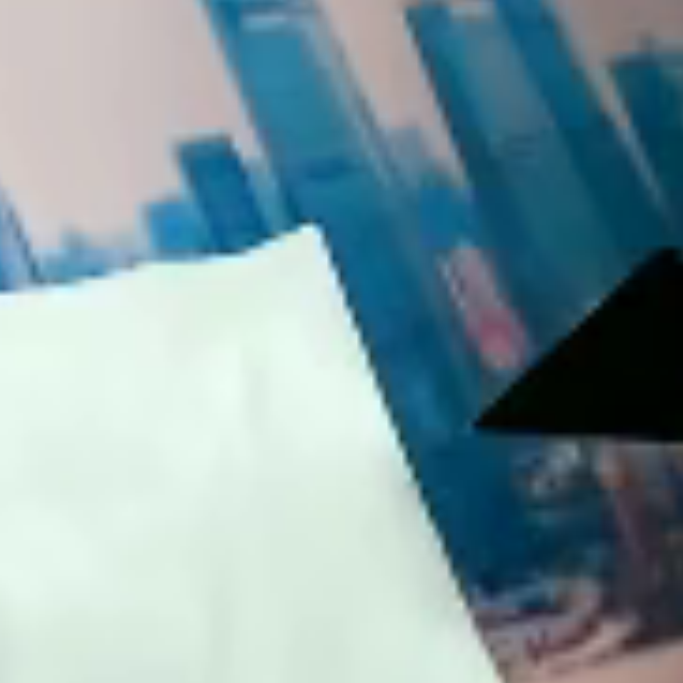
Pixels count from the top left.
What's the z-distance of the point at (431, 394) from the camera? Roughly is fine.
26in.

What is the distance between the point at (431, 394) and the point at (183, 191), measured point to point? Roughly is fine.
5in.

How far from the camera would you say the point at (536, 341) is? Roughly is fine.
27in.

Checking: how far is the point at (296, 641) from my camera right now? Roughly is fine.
23in.

